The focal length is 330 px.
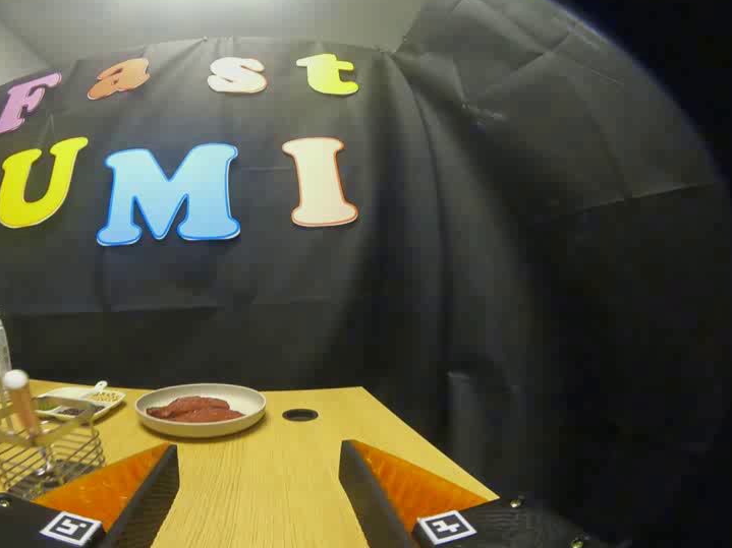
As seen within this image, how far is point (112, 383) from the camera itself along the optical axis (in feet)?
1.830

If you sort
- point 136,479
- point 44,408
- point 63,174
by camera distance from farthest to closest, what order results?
point 63,174 → point 44,408 → point 136,479

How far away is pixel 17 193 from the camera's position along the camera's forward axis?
518mm

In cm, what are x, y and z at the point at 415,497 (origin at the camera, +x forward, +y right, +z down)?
(9.0, 2.4, 8.5)

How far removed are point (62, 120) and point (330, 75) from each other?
889mm

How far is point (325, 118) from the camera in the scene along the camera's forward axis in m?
0.906

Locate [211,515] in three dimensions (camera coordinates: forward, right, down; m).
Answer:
(0.174, -0.106, 0.219)

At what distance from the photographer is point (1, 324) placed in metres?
0.306

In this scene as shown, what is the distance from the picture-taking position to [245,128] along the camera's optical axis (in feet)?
2.660

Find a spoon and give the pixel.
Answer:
[21,401]

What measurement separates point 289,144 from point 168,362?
2.342 ft

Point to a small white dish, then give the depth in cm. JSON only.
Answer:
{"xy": [96, 397], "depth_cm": 39.1}

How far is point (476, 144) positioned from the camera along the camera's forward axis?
0.840 metres

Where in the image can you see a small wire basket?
(45,451)

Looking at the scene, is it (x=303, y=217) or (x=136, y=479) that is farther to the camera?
(x=303, y=217)

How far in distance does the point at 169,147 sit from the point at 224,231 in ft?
1.074

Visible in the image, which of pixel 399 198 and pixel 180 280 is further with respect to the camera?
pixel 399 198

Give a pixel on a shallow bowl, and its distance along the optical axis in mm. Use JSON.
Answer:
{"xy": [202, 409], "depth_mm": 416}

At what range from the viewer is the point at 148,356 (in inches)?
23.93

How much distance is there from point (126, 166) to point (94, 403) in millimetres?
682

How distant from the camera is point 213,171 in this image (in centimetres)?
75.1
